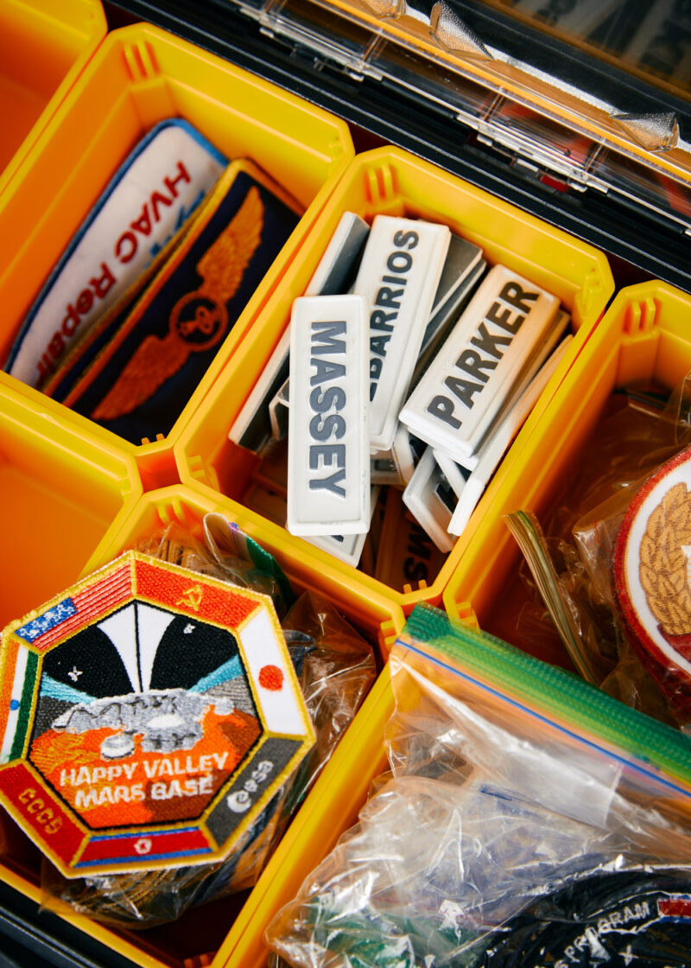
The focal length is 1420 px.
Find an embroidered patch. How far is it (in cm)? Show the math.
Location: (187, 308)
Opposite edges: (109, 428), (271, 182)
Size in pixels = √((271 - 109)² + (428 - 182)²) = 295 px
True size ≈ 9.5 cm
Distance = focal length × true size / size in pixels = 1420 × 9.5 / 295 = 45.7 cm
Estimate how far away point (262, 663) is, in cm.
37.0
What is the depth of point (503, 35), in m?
0.391
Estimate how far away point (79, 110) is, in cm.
45.0
